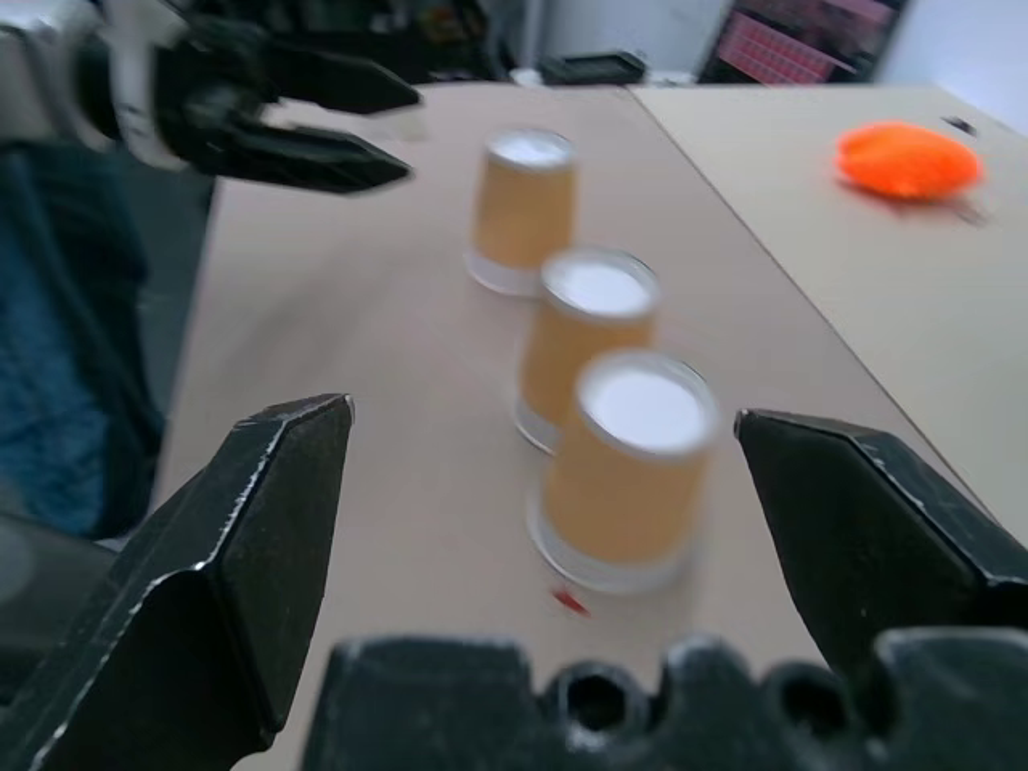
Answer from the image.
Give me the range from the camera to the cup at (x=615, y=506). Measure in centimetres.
about 23.7cm

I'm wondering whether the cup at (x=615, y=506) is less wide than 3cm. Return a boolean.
false

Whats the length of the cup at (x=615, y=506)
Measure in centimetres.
about 10.3cm

